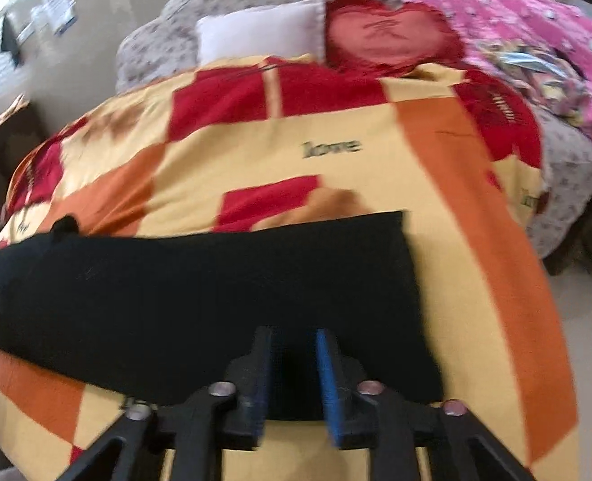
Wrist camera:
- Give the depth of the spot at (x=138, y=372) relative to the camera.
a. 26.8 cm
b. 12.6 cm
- b.
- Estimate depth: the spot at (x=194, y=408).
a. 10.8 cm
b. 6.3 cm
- b.
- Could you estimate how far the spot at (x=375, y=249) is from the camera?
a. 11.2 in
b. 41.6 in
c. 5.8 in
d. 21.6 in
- c.
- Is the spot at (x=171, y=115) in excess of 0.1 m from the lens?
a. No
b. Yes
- b.
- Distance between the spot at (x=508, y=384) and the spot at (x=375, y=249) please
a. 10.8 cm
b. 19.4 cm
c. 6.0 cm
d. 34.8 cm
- a.
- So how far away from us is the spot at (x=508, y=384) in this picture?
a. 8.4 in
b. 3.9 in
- b.
